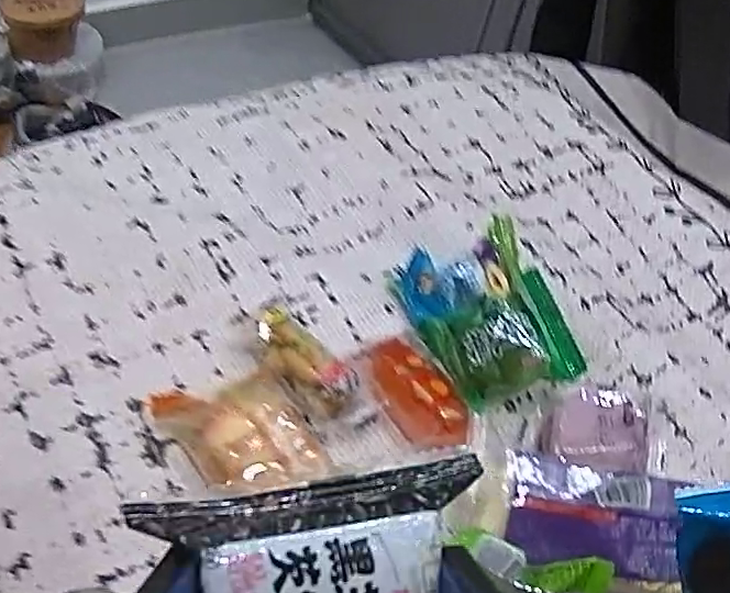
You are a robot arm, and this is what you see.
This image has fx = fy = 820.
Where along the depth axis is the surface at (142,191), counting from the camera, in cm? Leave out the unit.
39.4
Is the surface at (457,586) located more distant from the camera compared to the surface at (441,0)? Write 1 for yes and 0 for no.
0
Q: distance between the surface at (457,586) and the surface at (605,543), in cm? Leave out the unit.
17.1
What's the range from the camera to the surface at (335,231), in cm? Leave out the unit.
39.7
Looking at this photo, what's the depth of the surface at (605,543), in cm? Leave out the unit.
27.4
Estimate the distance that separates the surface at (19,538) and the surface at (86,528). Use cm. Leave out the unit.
2.5
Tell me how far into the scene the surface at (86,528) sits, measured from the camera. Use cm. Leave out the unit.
26.9
